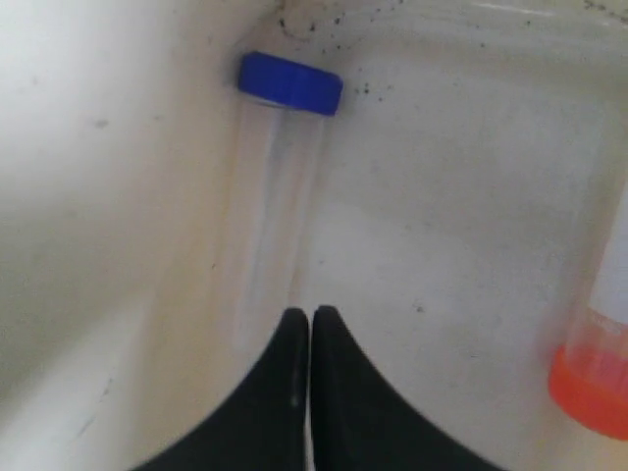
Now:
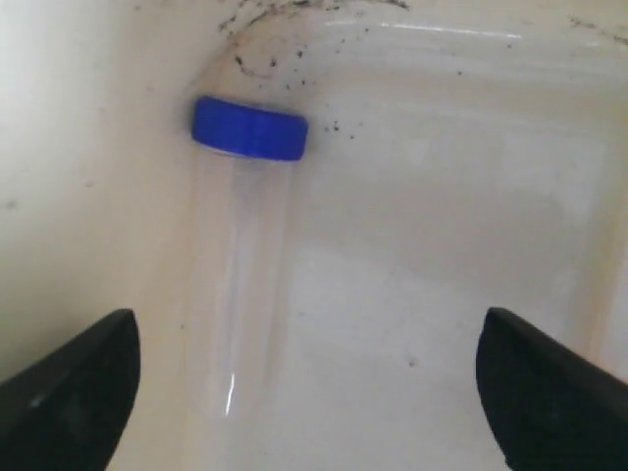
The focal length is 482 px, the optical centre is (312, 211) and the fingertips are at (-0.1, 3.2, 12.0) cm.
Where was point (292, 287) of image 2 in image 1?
[315, 235]
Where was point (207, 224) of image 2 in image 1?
[244, 169]
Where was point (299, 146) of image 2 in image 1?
[334, 103]
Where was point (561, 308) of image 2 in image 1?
[556, 266]
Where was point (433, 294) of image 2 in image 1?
[441, 249]
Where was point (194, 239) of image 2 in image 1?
[232, 182]
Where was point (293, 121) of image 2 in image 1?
[330, 78]
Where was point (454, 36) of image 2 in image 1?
[477, 10]
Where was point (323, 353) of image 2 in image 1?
[338, 297]
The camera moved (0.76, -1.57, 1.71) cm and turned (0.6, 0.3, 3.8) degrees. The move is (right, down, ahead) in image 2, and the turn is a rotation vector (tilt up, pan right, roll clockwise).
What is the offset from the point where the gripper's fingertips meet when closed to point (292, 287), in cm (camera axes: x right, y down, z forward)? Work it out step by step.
In image 1: (315, 235)
Lens distortion: small
Without the rotation = (315, 235) rotated by (-0.6, -0.3, -3.8) degrees = (314, 240)
Disparity in y = 240 - 287 = -47 px
Pixels from centre = 240 - 211 = 29 px
Depth = (focal length × move down - pixels from centre × move ahead) / disparity = (482 × (-1.57) - 29 × 1.71) / (-47) = (-756.74 - 49.59) / (-47) = -806.33 / (-47) = 17.2 cm
Right of the camera = (x - centre x) × depth / focal length = (292 - 312) × 17.2 / 482 = -0.7 cm
Down from the camera = (y - centre y) × depth / focal length = (287 - 211) × 17.2 / 482 = 2.7 cm
From the fingertips = (right, down, depth) - fingertips = (-0.7, 2.7, 17.2) - (-0.1, 3.2, 12.0) = (-0.6, -0.5, 5.2) cm
Between the fingers? no
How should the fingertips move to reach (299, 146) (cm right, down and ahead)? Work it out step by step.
In image 1: (334, 103)
Lens distortion: small
Without the rotation = (334, 103) rotated by (-0.6, -0.3, -3.8) degrees = (324, 107)
Disparity in y = 107 - 146 = -39 px
Pixels from centre = 107 - 211 = -104 px
Depth = (focal length × move down - pixels from centre × move ahead) / disparity = (482 × (-1.57) - (-104) × 1.71) / (-39) = (-756.74 - (-177.84)) / (-39) = -578.9 / (-39) = 14.8 cm
Right of the camera = (x - centre x) × depth / focal length = (299 - 312) × 14.8 / 482 = -0.4 cm
Down from the camera = (y - centre y) × depth / focal length = (146 - 211) × 14.8 / 482 = -2.0 cm
From the fingertips = (right, down, depth) - fingertips = (-0.4, -2.0, 14.8) - (-0.1, 3.2, 12.0) = (-0.3, -5.2, 2.8) cm
Between the fingers? no
